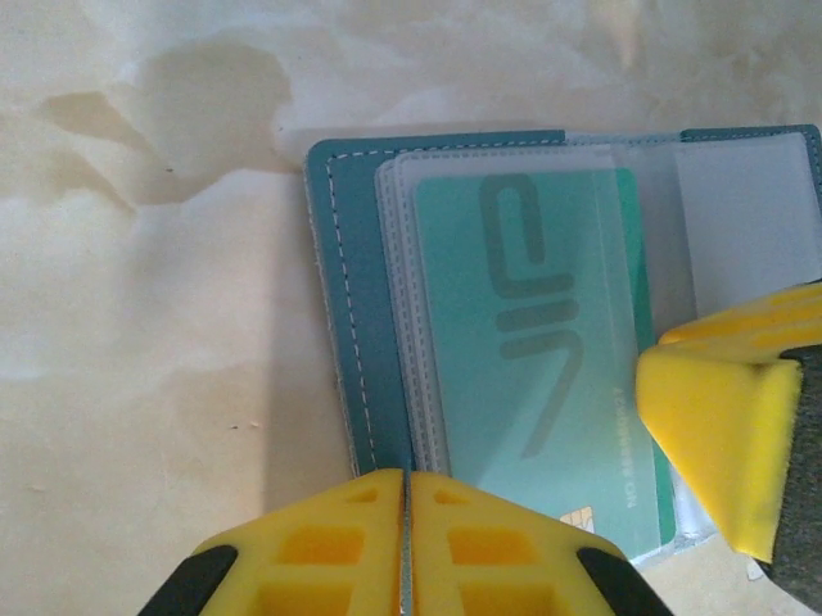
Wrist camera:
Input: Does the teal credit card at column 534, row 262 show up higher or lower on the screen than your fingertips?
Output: Higher.
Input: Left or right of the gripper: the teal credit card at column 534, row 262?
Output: Right.
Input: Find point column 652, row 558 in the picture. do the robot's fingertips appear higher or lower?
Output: Higher.
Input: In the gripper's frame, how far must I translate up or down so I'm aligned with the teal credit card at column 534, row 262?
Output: Up by 1.4 in.
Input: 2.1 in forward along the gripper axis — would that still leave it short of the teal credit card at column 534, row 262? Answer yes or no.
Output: No.
